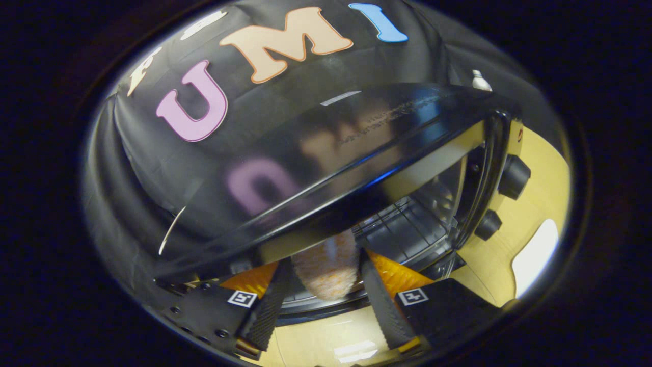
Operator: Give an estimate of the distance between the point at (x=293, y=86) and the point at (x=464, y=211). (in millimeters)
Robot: Approximately 523mm.
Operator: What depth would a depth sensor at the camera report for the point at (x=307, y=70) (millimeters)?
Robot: It's about 369mm away.
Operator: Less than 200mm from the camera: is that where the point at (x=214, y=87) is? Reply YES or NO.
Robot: NO
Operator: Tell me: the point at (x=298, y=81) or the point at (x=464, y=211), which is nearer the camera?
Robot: Looks like the point at (x=464, y=211).
